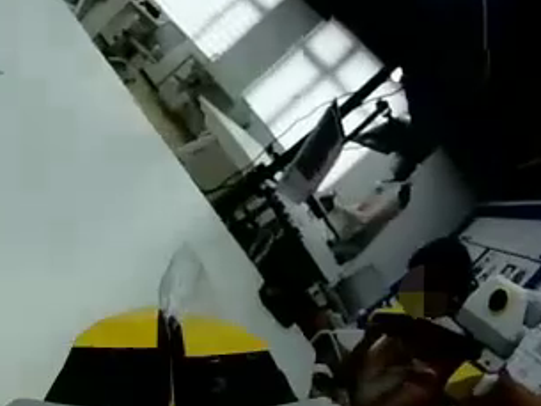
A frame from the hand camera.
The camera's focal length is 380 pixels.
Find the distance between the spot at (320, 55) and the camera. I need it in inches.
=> About 188.6 inches
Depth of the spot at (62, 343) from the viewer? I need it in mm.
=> About 216 millimeters
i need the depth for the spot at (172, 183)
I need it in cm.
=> About 64.5 centimeters
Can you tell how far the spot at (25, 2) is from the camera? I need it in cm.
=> About 53.0 centimeters
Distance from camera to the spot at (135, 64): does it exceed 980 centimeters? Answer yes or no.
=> No
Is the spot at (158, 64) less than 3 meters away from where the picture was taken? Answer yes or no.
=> No
